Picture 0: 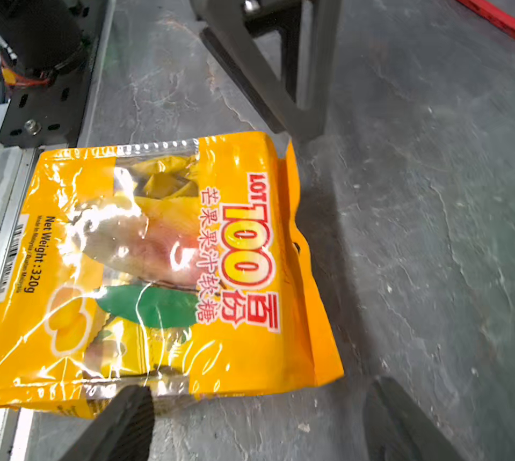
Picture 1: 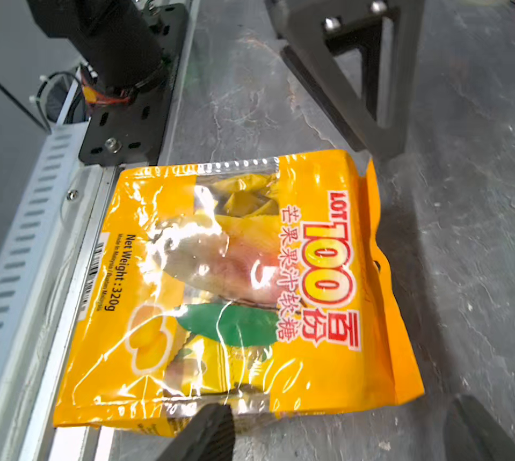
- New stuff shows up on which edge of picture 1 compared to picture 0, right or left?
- left
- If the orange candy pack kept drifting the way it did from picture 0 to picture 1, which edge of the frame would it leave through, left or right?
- right
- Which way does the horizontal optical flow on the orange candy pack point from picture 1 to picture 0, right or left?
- left
